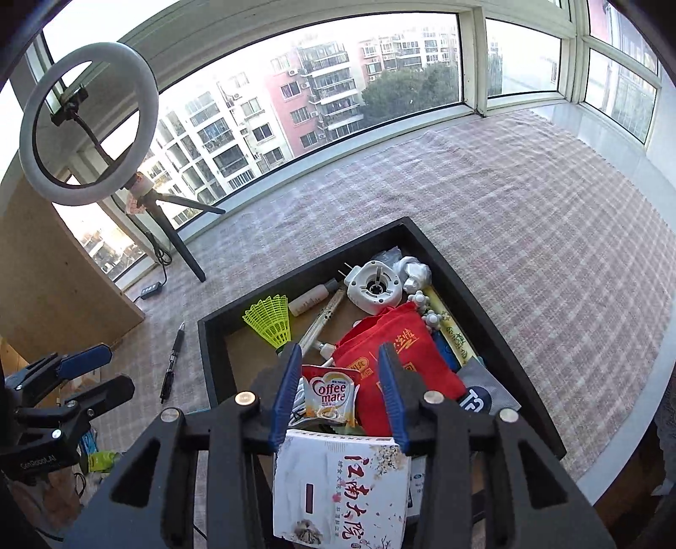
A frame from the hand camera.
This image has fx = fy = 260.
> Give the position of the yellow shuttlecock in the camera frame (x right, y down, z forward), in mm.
(-85, 43, 310)
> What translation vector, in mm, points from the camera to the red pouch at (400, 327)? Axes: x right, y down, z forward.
(59, 43, 243)
